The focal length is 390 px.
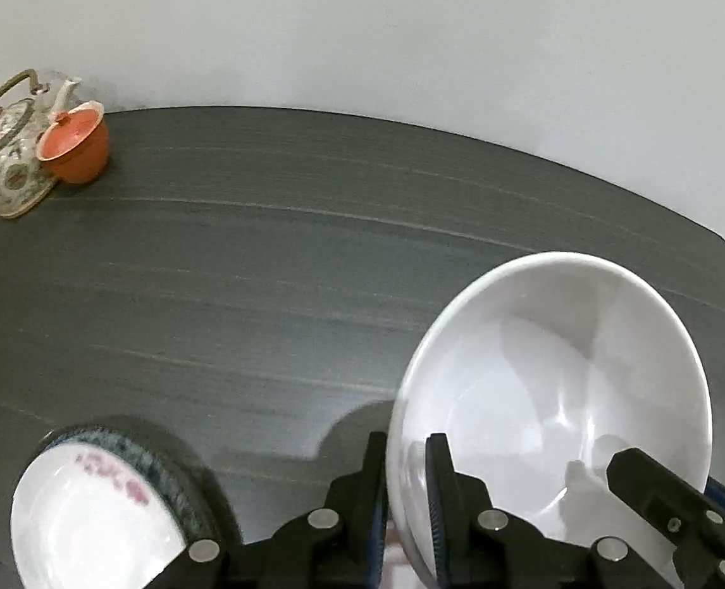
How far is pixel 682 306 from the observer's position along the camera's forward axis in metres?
0.33

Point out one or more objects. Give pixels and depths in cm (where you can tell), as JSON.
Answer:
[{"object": "dark table", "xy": [236, 283], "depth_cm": 29.0}, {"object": "orange cup", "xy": [75, 143]}, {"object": "large white bowl", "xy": [551, 384], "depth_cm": 13.5}, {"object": "patterned teapot", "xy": [11, 150]}]

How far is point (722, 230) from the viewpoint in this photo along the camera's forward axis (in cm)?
39.8

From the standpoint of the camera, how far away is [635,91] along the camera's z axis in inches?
11.28

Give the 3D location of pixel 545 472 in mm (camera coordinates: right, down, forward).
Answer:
(73, 72, 133)

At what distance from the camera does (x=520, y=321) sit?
0.13 metres

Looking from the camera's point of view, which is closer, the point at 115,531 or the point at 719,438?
the point at 115,531

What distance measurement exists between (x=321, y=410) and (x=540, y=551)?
0.21m

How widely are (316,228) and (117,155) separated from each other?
10.07 inches

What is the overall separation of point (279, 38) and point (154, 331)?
0.29 metres

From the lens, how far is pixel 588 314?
12.4cm

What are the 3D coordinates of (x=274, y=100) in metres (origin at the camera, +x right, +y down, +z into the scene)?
(-0.100, -0.212, 0.381)

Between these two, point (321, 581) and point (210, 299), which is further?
point (210, 299)

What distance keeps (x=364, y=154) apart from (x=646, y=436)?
33.3cm

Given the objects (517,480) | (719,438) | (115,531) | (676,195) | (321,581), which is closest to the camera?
(321,581)

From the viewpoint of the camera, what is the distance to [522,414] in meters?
0.14

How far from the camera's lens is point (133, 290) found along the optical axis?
280 millimetres

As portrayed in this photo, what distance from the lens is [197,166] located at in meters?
0.34
